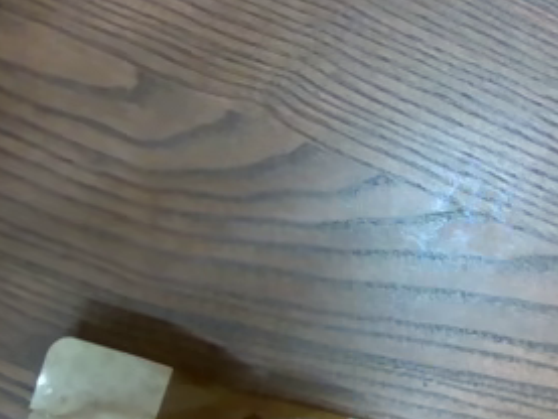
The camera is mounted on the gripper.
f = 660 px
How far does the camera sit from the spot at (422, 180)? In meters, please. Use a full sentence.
Relative to the camera, the spot at (422, 180) sits at a depth of 0.252 m.
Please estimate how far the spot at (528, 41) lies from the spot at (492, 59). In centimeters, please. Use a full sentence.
The spot at (528, 41) and the spot at (492, 59) are 1.6 cm apart.
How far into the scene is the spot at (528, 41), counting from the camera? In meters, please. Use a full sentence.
The distance from the camera to the spot at (528, 41) is 0.251 m.
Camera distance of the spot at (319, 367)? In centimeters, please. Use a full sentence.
The range from the camera to the spot at (319, 367) is 25.3 cm.
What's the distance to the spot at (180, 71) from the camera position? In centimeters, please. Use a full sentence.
Relative to the camera, the spot at (180, 71) sits at a depth of 25.2 cm.
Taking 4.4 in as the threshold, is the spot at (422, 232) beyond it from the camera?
yep
